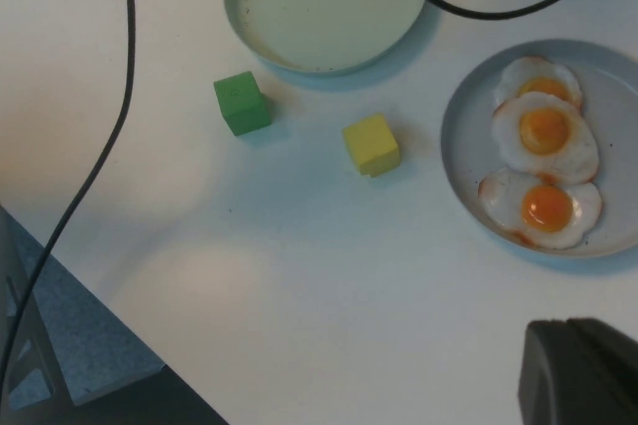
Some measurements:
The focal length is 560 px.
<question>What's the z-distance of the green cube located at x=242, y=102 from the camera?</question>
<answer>484 millimeters</answer>
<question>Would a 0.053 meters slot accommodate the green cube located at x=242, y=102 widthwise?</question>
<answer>yep</answer>
